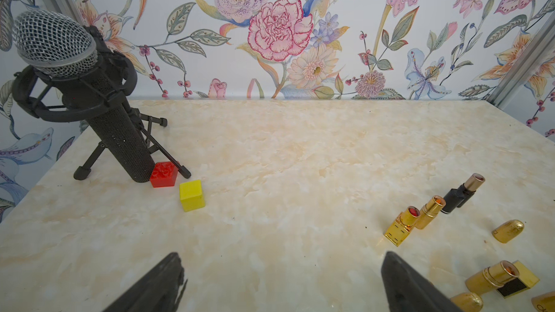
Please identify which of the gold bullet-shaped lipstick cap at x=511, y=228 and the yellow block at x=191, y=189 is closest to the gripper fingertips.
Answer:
Should be the yellow block.
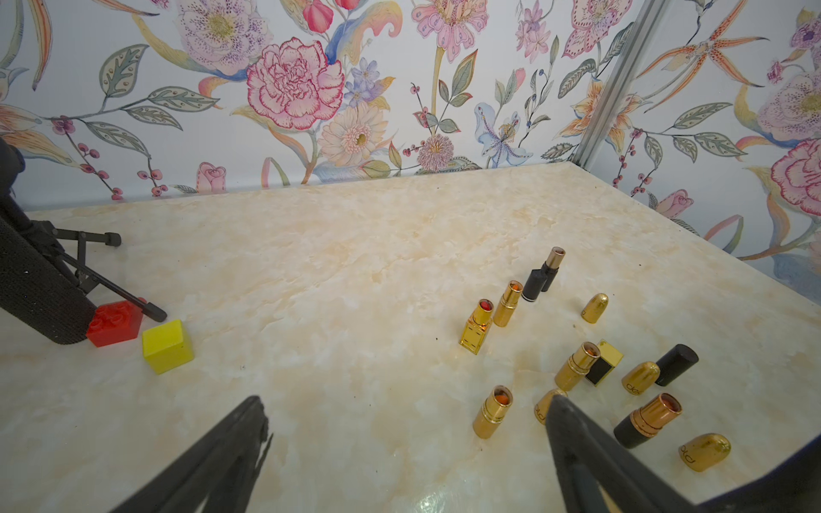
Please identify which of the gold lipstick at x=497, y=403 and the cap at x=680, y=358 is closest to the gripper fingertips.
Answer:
Should be the gold lipstick.
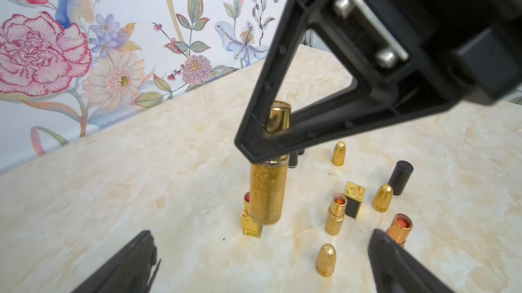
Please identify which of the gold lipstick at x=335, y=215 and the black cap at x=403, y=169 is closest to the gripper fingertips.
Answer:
Should be the gold lipstick.
